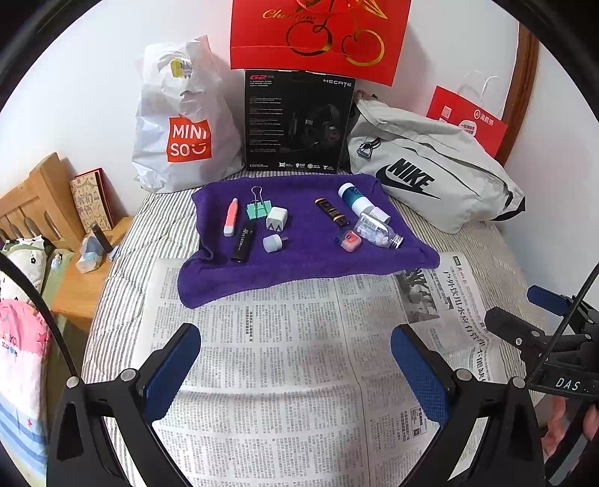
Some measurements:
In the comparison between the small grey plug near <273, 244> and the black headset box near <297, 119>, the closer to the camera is the small grey plug.
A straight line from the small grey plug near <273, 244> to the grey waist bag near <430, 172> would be 0.328 m long.
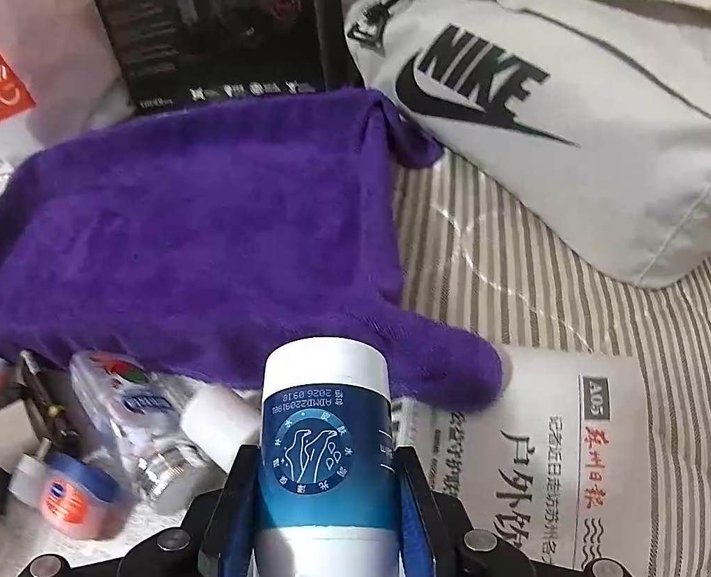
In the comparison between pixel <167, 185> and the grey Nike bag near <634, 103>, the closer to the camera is the grey Nike bag near <634, 103>.
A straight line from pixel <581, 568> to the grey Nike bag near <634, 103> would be 0.200 m long.
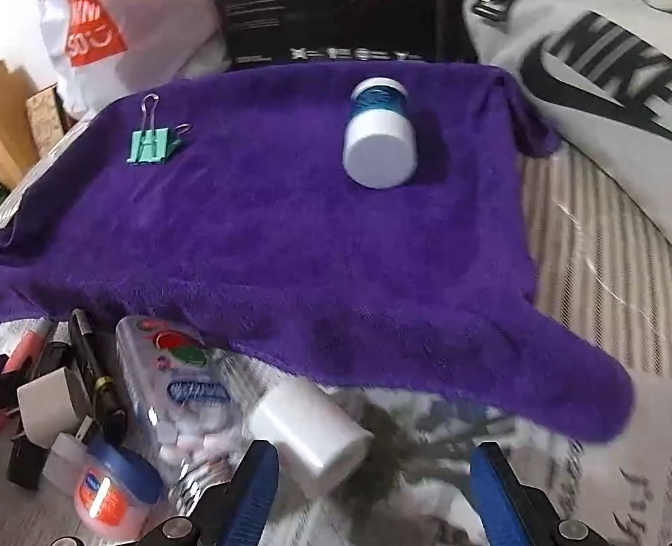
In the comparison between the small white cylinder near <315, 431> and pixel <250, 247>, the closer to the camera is the small white cylinder near <315, 431>.
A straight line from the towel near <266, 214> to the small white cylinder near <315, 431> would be 0.130 m long.
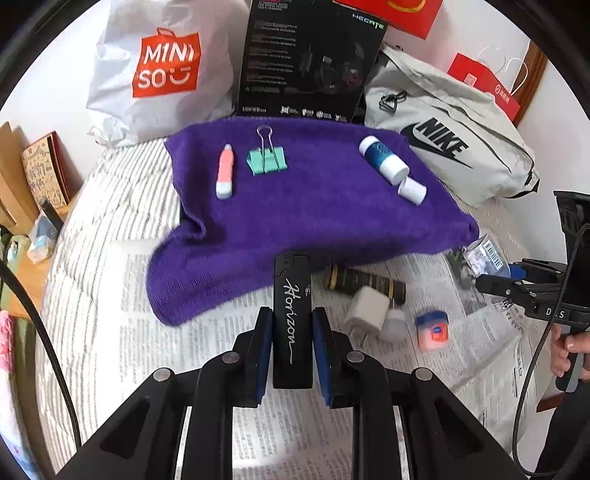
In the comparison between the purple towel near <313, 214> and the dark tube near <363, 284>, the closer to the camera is the dark tube.
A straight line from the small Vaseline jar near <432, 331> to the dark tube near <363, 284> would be 0.078 m long.
